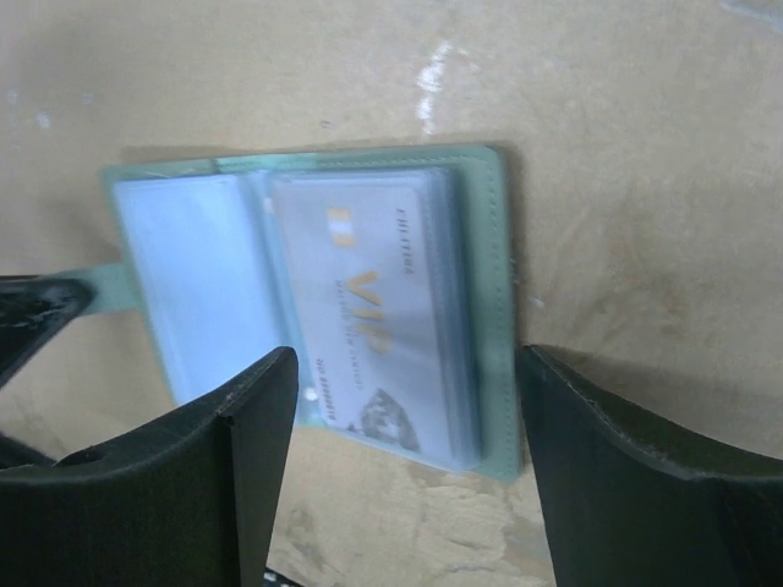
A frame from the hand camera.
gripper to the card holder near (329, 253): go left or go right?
left

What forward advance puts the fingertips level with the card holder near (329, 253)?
approx. 0.026 meters

